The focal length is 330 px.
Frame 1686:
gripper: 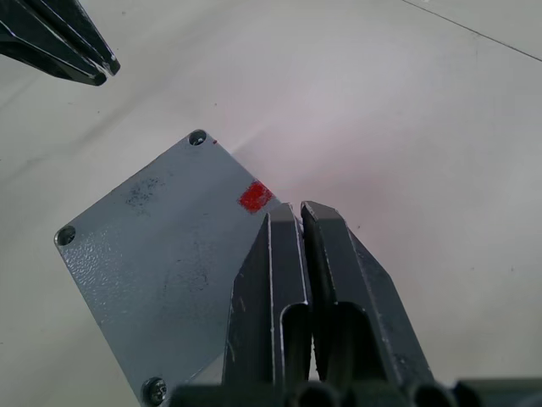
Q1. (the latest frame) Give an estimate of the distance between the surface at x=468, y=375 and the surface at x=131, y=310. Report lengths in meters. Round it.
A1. Approximately 0.12 meters

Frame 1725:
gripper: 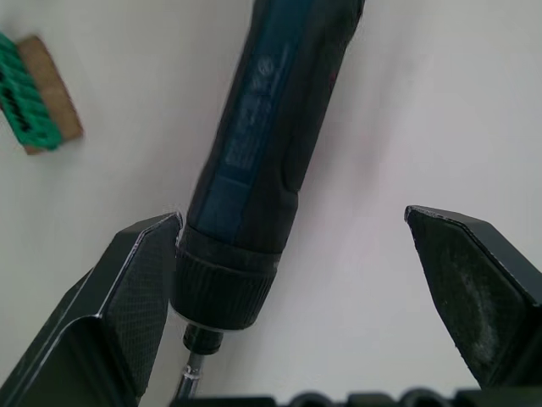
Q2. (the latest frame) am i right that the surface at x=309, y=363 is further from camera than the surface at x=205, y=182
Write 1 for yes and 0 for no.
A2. 1

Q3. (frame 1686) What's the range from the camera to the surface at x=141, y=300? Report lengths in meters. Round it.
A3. Approximately 0.11 meters

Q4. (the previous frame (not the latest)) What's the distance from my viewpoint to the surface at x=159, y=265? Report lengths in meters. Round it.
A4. Approximately 0.11 meters

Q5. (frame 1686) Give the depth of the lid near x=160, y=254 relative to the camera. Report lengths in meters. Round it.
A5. Approximately 0.12 meters

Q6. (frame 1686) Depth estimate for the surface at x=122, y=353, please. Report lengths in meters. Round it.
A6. Approximately 0.10 meters

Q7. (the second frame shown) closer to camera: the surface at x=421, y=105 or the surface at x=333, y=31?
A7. The surface at x=333, y=31

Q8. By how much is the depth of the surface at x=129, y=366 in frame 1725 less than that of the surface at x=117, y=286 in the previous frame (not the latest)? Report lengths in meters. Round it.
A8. 0.05 meters

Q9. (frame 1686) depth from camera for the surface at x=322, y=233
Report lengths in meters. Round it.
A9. Approximately 0.08 meters

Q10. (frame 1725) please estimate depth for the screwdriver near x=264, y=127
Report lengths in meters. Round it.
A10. Approximately 0.11 meters

